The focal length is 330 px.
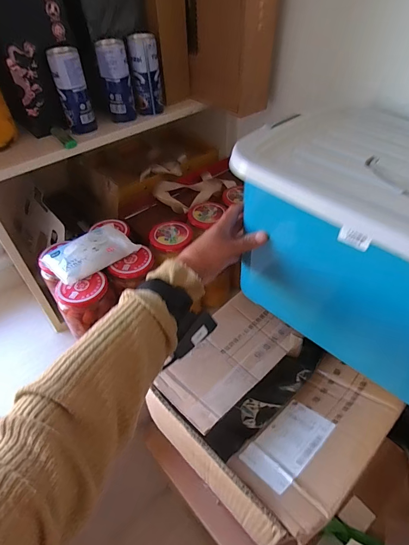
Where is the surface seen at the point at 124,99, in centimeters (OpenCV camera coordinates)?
(-15.2, -32.9, 62.9)

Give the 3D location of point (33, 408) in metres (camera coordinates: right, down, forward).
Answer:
(-0.135, 0.108, 0.262)

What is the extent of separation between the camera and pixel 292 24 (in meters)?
0.597

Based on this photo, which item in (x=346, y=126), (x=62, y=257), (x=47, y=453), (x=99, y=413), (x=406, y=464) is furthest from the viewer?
(x=406, y=464)

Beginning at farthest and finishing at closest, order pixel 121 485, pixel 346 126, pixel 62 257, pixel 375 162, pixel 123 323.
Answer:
pixel 121 485 → pixel 62 257 → pixel 346 126 → pixel 375 162 → pixel 123 323

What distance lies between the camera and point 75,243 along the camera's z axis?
59.0cm

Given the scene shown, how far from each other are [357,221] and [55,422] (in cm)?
34.1

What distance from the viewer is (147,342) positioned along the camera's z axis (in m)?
0.333

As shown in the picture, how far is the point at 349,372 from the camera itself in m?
0.531

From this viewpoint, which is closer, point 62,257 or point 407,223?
point 407,223

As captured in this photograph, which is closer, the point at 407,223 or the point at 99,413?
the point at 99,413

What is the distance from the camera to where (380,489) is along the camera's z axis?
0.685 meters

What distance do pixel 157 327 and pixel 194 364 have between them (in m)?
0.191

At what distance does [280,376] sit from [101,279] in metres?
0.358

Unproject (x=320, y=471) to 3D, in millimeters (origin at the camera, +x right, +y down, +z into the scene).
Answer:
(149, 256, 425)

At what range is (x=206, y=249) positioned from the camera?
0.432m

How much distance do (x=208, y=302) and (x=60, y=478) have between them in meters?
0.576

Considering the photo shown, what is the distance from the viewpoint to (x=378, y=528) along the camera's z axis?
2.123 ft

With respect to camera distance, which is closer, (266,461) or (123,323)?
(123,323)

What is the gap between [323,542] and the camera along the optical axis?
643mm

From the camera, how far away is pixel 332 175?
391 millimetres

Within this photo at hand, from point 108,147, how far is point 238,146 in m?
0.611

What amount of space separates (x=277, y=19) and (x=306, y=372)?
615 millimetres
